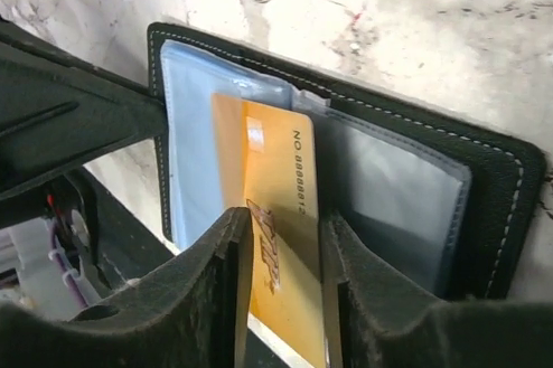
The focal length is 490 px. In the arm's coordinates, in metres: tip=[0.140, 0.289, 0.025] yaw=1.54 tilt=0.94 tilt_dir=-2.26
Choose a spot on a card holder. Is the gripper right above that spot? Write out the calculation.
Card holder: pixel (506, 163)
Going straight down, the gripper lands at: (286, 219)
Error right in the image ≈ 0.060 m
Error up in the image ≈ 0.032 m
Image right, in the arm's axes = (cos(yaw), sin(yaw)) = (cos(1.54), sin(1.54)) = (0.031, 1.000)
Image up, in the arm's axes = (-sin(yaw), cos(yaw)) = (-1.000, 0.031)
Move = error right × image right + error up × image up = 0.060 × (0.031, 1.000) + 0.032 × (-1.000, 0.031) = (-0.030, 0.061) m
Goal = tip + move = (0.140, 0.289) + (-0.030, 0.061) = (0.110, 0.350) m
Length of the move = √((-0.030)² + 0.061²) = 0.068 m
Lined up (within 0.02 m)? 0.068 ≥ 0.02, so no
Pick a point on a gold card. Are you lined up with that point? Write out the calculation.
Gold card: pixel (262, 133)
Going straight down, the gripper lands at: (286, 219)
Error right in the image ≈ -0.010 m
Error up in the image ≈ 0.026 m
Image right, in the arm's axes = (cos(yaw), sin(yaw)) = (cos(1.54), sin(1.54)) = (0.031, 1.000)
Image up, in the arm's axes = (-sin(yaw), cos(yaw)) = (-1.000, 0.031)
Move = error right × image right + error up × image up = -0.010 × (0.031, 1.000) + 0.026 × (-1.000, 0.031) = (-0.026, -0.009) m
Goal = tip + move = (0.140, 0.289) + (-0.026, -0.009) = (0.114, 0.280) m
Length of the move = √((-0.026)² + (-0.009)²) = 0.028 m
Lined up (within 0.02 m)? 0.028 ≥ 0.02, so no
